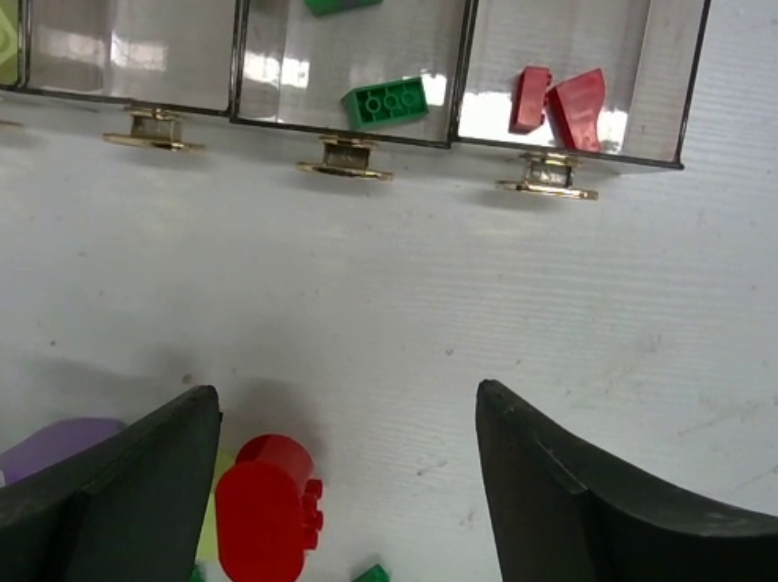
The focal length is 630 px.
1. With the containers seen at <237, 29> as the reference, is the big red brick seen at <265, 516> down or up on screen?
Down.
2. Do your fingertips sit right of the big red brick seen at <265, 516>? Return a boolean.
True
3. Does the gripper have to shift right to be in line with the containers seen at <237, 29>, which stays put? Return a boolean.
False
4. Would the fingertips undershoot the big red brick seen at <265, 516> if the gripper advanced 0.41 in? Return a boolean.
True
